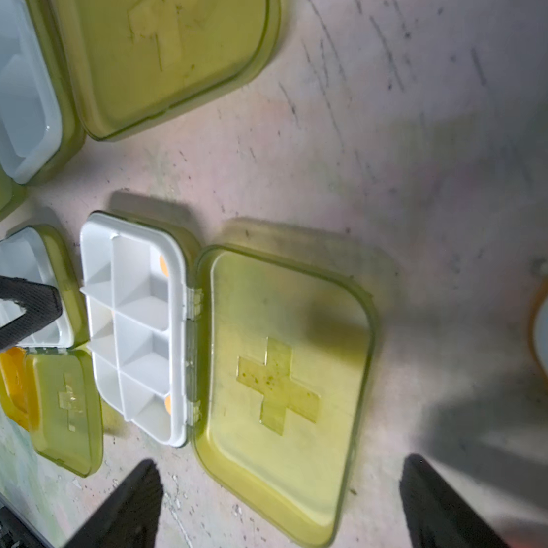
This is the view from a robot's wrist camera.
How far away from the fingertips is the green lid at [168, 40]? [millimeters]
~138 millimeters
